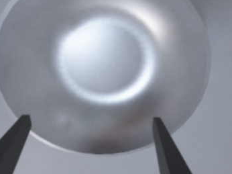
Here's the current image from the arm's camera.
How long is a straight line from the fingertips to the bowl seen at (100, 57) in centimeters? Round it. approximately 8 centimetres
